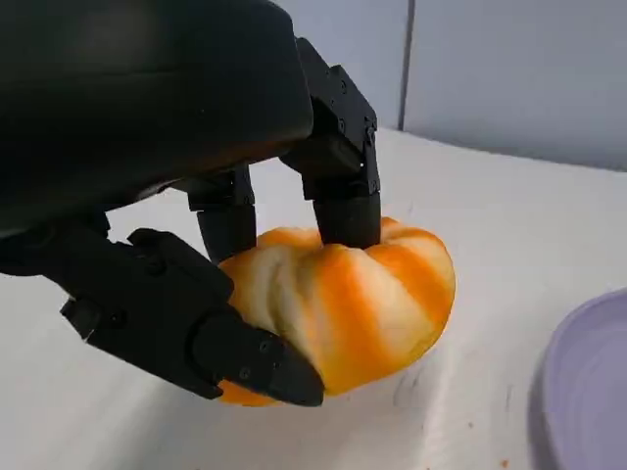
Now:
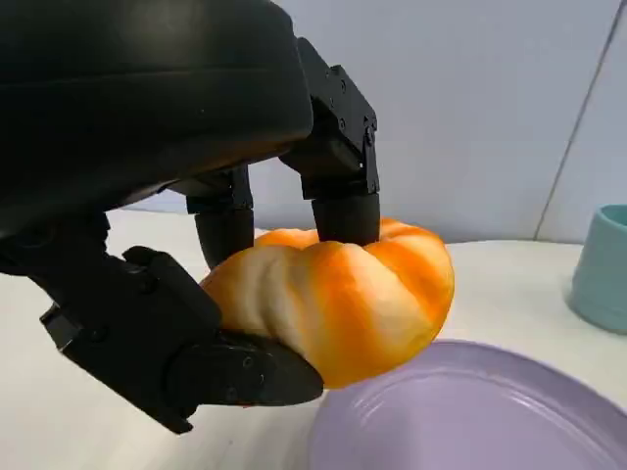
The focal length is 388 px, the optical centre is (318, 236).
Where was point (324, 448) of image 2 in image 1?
[550, 392]
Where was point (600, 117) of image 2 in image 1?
out of view
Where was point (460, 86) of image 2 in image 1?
out of view
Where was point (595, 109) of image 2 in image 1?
out of view
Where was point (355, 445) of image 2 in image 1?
[583, 397]
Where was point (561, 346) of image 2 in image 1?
out of view
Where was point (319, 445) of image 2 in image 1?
[547, 387]
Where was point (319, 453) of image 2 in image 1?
[548, 397]
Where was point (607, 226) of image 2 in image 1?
out of view
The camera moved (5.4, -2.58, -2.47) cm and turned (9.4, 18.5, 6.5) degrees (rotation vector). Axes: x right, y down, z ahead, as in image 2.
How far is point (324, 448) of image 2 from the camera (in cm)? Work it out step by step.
Match in image 1: (550, 392)
Lens distortion: small
With the camera's turn undone = (550, 392) rotated by (-9.4, -18.5, -6.5) degrees = (431, 425)
Shift in x = 431 − 324 = 107 px
Pixels from centre = 431 − 318 = 113 px
Depth = (focal length × move right − pixels from centre × move ahead) ÷ shift = (388 × 5.4 − 113 × (-2.47)) ÷ 107 = (2095.2 − (-279.11)) ÷ 107 = 2374.31 ÷ 107 = 22.2 cm
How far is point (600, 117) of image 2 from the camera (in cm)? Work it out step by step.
Match in image 1: out of view, so can't triangulate
Depth ≈ 42.0 cm
